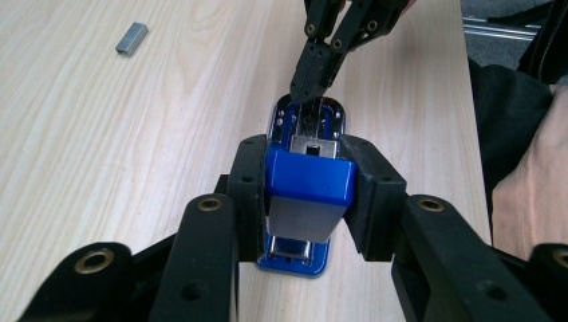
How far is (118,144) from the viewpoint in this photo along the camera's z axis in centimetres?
23.1

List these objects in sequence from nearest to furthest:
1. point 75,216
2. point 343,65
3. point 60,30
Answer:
point 75,216, point 343,65, point 60,30

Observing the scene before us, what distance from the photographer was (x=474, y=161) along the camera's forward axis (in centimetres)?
22.0

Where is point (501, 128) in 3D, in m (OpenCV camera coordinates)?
(0.192, -0.029, 0.254)

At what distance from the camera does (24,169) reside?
0.223 m

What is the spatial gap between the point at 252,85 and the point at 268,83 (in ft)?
0.046

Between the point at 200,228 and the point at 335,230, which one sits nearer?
the point at 200,228

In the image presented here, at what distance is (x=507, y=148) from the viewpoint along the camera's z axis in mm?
246

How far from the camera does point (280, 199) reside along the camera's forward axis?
80mm

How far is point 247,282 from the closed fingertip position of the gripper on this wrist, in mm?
112

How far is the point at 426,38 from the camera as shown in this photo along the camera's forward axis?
0.273 meters

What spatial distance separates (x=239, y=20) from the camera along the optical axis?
0.286 metres

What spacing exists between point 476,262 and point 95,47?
33.5 centimetres

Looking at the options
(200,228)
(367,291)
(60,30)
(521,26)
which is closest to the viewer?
(200,228)

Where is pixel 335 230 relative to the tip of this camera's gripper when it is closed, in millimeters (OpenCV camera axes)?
(26, 45, 89)

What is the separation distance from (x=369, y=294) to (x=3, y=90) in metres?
0.343

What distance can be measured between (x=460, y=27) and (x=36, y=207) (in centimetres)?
39.3

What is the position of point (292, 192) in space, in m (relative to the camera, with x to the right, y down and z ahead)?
(0.002, 0.008, 0.079)

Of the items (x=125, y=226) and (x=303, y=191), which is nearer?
(x=303, y=191)

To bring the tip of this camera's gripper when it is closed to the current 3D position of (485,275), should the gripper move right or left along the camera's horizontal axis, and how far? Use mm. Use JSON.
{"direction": "right", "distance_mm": 25}

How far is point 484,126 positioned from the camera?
261mm

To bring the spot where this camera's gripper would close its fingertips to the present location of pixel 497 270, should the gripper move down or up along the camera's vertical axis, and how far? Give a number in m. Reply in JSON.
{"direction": "down", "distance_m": 0.017}

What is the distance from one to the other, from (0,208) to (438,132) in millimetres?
335

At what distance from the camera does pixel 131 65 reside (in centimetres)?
26.5

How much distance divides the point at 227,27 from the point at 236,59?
0.142ft

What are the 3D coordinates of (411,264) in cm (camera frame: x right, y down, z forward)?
(3.1, 2.5, 7.0)

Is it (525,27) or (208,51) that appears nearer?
(208,51)
